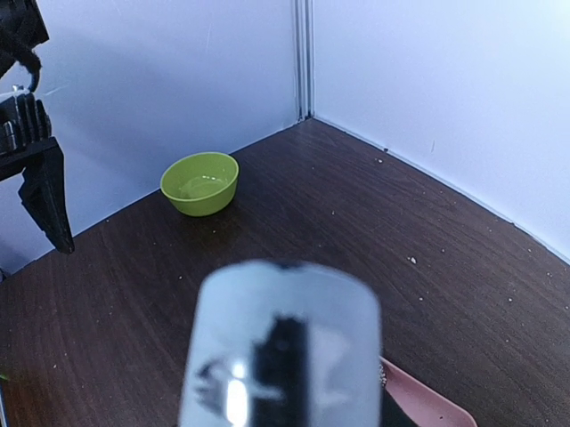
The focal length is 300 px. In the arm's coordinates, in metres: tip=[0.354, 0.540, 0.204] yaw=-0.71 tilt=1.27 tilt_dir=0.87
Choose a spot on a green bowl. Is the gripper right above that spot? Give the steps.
Green bowl: pixel (199, 184)
Spot straight below the gripper: below the image
Offset right in the image: about -0.148 m
Offset up in the image: about 0.335 m
Image right, in the arm's axes = (cos(yaw), sin(yaw)) = (cos(-0.71), sin(-0.71)) = (0.758, -0.652)
Image up, in the arm's axes = (-sin(yaw), cos(yaw)) = (0.652, 0.758)
Move = offset right * image right + offset up * image up = -0.148 * (0.758, -0.652) + 0.335 * (0.652, 0.758) = (0.106, 0.350) m
New position = tip + move = (0.354, 0.540) + (0.106, 0.350) = (0.460, 0.890) m
Distance to move = sqrt(0.106^2 + 0.350^2) = 0.366 m
Lined up (within 0.02 m)? 0.366 >= 0.02, so no
